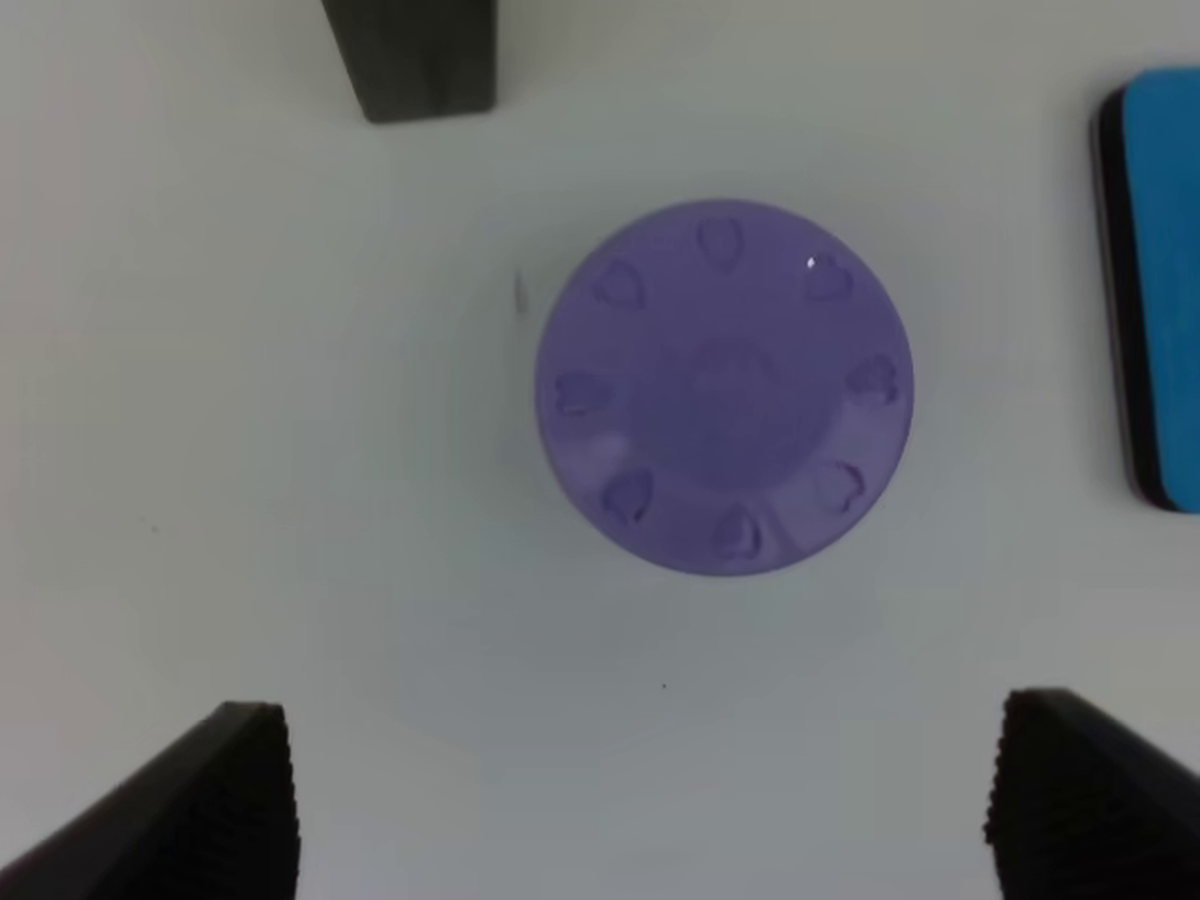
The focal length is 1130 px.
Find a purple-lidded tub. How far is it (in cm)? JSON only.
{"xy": [722, 385], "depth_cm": 22.2}
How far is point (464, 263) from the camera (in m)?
0.274
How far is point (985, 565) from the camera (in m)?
0.280
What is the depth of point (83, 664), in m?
0.259
